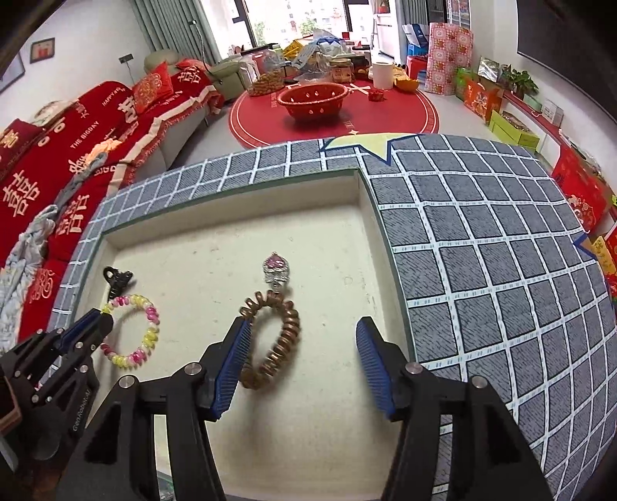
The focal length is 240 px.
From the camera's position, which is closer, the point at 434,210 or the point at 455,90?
the point at 434,210

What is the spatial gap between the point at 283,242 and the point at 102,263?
0.219 metres

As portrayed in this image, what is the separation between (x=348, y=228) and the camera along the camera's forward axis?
0.180 m

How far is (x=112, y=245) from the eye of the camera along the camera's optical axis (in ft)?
0.718

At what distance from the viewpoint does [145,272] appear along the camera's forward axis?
7.74 inches

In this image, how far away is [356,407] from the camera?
114mm

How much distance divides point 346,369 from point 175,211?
0.627 feet

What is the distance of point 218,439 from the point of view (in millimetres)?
113

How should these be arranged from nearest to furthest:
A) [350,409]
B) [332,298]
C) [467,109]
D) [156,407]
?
1. [156,407]
2. [350,409]
3. [332,298]
4. [467,109]

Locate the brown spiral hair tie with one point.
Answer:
(279, 345)

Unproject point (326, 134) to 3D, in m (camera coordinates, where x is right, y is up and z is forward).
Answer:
(0.055, 0.292, 0.481)

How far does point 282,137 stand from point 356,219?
1.422ft

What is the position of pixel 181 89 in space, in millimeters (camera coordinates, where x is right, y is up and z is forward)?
(-927, 1334, 1282)

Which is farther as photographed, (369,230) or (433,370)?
(369,230)

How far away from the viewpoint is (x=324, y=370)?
0.129 metres

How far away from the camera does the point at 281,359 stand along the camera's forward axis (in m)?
0.129

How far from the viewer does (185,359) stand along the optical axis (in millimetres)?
144

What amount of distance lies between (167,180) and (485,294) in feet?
1.265
